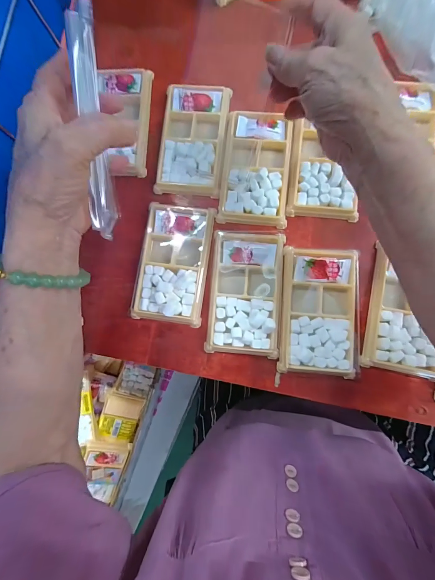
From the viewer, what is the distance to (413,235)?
0.19 meters

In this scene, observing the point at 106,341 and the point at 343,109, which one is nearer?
the point at 343,109

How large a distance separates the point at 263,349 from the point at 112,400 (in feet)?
1.13

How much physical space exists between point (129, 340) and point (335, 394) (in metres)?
0.24

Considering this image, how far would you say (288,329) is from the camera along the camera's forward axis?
0.29m

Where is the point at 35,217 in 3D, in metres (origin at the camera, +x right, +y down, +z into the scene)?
(-0.118, -0.047, 0.175)

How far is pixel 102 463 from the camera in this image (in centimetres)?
47.2

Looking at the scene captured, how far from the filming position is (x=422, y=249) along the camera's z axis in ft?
0.60

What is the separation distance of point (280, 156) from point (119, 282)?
9.49 inches

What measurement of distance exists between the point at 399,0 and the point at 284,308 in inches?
13.24

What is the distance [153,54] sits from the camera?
36.6 cm

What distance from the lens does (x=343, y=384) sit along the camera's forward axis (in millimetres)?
292

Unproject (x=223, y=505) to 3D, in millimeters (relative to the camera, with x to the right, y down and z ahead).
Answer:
(5, 189, 238)

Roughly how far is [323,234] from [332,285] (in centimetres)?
6.1

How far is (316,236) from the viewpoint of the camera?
0.31 metres

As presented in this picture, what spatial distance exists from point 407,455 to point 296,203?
1.364 ft

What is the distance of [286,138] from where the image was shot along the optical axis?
313 mm

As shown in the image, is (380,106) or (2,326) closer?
(380,106)

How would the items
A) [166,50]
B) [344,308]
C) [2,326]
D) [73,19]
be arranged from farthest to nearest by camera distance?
[166,50], [344,308], [2,326], [73,19]

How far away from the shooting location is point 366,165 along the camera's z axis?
18.9 centimetres

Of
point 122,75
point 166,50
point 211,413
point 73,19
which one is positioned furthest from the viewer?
point 211,413

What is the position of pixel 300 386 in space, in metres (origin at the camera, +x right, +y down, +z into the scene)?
(0.090, 0.105, 0.294)
